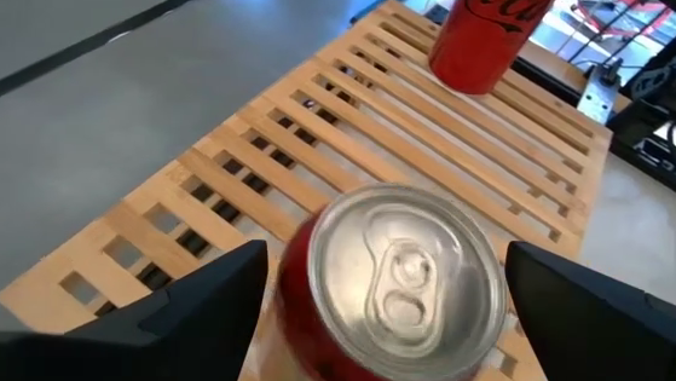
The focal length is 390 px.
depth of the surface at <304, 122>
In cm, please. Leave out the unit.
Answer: 28.7
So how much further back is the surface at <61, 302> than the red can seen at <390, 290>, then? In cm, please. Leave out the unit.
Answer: 9.0
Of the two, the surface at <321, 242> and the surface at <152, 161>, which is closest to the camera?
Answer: surface at <321, 242>
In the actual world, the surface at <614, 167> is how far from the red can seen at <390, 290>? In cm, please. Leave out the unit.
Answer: 67.7
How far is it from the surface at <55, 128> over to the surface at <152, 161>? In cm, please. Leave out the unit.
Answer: 35.8
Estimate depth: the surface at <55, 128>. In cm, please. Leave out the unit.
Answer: 136.4
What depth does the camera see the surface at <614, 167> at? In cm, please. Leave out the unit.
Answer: 62.1
